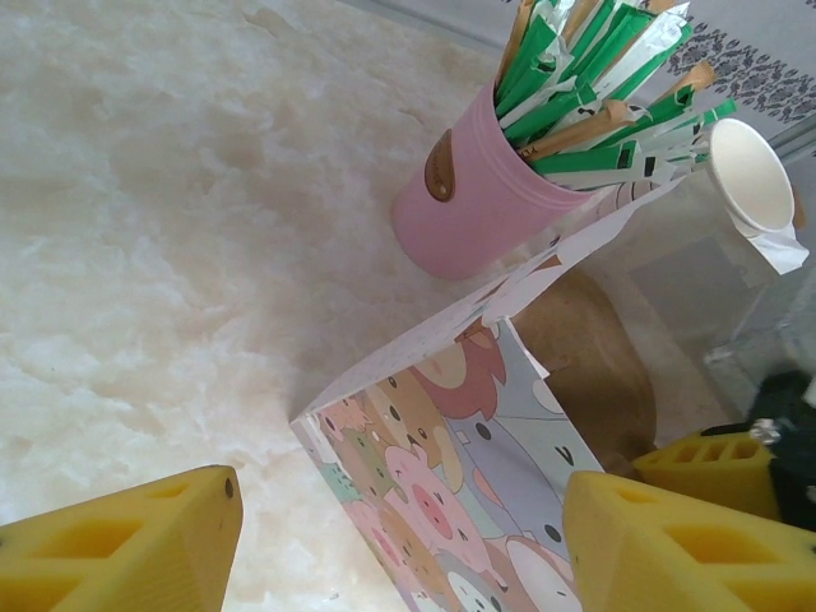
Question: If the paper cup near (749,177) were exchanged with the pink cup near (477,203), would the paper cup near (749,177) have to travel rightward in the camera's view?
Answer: No.

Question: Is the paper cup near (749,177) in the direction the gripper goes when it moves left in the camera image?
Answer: No.

